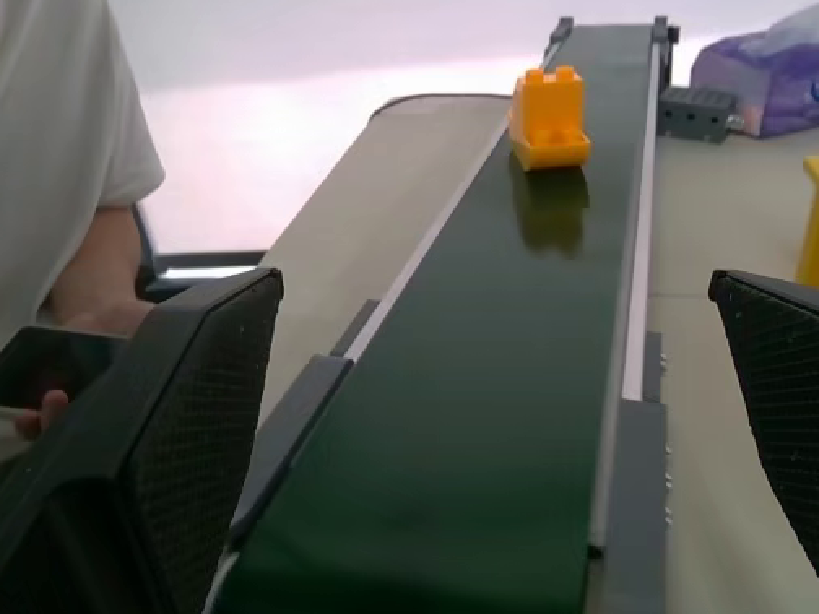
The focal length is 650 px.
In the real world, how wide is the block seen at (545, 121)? 39 mm
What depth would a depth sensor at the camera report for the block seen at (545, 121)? 336 mm
